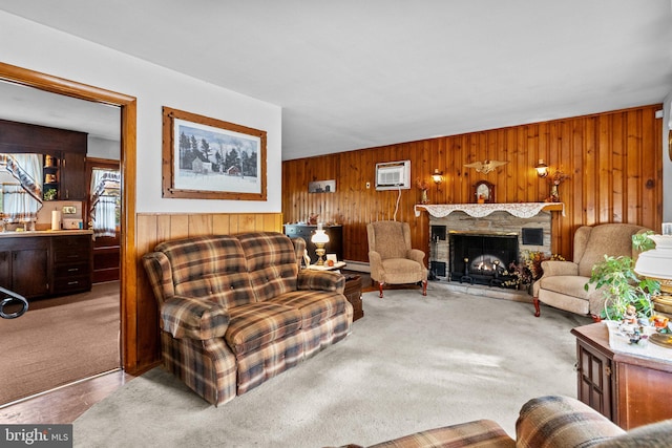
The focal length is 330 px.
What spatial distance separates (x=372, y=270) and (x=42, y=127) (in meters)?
5.22

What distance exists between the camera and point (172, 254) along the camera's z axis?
252cm

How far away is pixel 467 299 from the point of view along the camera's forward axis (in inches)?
183

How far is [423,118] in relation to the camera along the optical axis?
14.7 ft

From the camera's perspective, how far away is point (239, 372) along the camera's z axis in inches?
83.8

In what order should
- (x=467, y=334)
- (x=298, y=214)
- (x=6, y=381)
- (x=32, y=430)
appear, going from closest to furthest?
(x=32, y=430)
(x=6, y=381)
(x=467, y=334)
(x=298, y=214)

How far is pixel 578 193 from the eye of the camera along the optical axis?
4.44m

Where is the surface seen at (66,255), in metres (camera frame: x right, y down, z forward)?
(-3.85, 0.45, 4.69)

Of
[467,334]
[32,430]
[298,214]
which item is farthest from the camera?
[298,214]

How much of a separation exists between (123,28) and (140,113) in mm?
637

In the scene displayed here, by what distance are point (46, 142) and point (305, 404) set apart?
5.36 meters

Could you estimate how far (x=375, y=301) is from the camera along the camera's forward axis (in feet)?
14.8

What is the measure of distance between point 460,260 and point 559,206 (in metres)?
1.61

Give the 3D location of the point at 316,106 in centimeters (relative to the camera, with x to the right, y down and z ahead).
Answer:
(-23, -142, 397)

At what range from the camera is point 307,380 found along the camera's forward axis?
2.37 m

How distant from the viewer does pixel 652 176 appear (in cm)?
397

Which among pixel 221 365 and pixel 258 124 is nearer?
pixel 221 365

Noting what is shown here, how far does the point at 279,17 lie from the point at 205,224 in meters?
1.88

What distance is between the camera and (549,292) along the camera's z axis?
3.75 m

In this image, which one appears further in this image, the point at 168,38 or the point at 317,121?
the point at 317,121

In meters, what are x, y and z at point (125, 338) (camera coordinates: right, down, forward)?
(-1.65, 0.90, 2.58)

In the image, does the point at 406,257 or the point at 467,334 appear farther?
the point at 406,257

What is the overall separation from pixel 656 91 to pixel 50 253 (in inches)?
302
